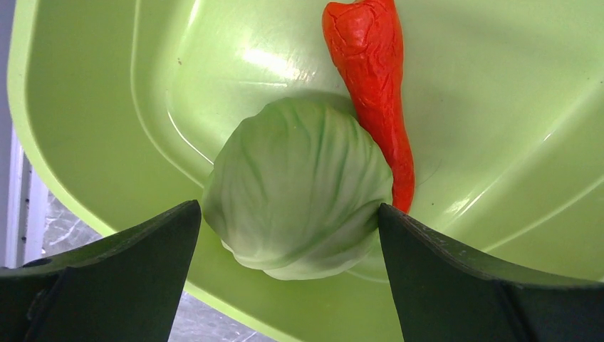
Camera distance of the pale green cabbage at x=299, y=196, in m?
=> 0.133 meters.
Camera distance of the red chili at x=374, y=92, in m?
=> 0.157 meters.
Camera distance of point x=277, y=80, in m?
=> 0.196 meters.
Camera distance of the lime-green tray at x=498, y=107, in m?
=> 0.188 meters.
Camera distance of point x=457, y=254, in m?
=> 0.085 meters.
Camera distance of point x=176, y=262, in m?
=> 0.121 meters.
